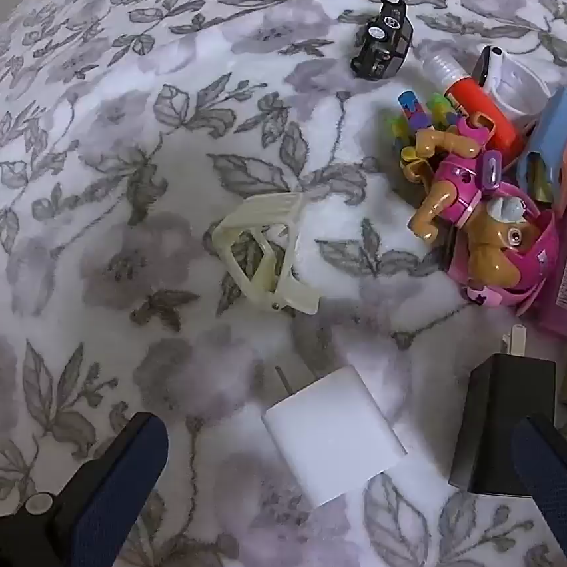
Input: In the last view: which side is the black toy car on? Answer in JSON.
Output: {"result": "right"}
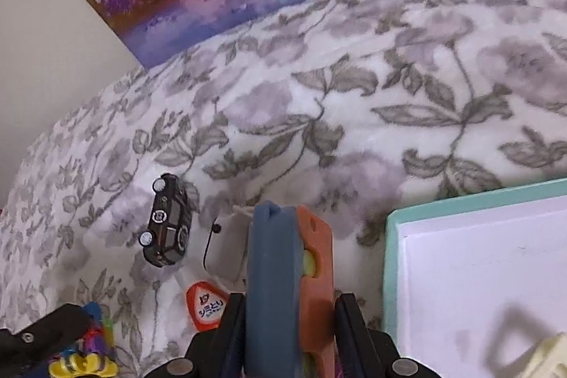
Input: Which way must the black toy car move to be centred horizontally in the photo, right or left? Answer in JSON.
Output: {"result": "right"}
